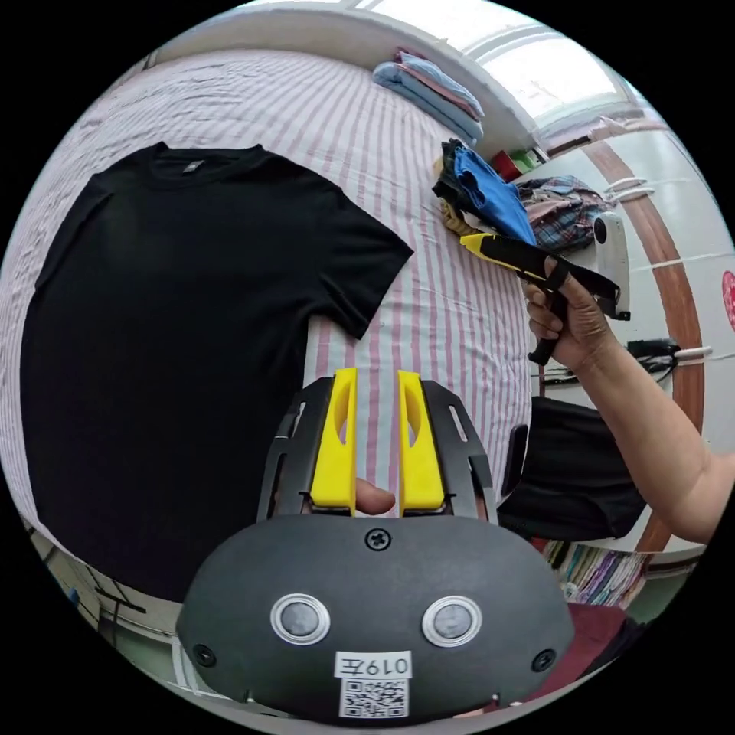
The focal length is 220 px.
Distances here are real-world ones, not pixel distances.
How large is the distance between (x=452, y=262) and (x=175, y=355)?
49.1 cm

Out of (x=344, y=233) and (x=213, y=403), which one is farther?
(x=344, y=233)

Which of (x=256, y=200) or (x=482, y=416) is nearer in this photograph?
(x=256, y=200)

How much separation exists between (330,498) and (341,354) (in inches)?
8.72

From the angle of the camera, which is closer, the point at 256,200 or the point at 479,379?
the point at 256,200

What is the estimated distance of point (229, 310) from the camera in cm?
20.5

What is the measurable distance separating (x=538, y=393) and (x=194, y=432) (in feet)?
4.783

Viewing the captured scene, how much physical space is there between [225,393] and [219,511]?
0.136 metres

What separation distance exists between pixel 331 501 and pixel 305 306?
22.5 cm

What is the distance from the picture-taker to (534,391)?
1077 millimetres

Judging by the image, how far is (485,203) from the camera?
305 mm

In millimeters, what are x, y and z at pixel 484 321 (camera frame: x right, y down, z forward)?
(249, -115, 429)

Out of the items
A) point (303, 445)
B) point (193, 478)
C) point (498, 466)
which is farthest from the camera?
point (498, 466)

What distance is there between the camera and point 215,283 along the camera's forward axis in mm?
196

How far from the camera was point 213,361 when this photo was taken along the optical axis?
0.638ft

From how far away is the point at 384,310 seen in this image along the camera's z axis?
31.0cm

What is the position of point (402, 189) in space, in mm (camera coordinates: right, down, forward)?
(68, -392, 358)

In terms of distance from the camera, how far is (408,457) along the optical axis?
75 millimetres

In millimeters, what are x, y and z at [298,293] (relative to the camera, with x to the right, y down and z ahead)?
(-84, -95, 238)

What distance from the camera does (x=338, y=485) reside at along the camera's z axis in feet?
0.215

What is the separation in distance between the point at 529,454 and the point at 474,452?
117.1 cm

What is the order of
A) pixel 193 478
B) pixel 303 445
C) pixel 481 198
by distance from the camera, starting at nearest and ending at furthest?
pixel 303 445 → pixel 193 478 → pixel 481 198

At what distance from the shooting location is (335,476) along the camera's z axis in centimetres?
6.8
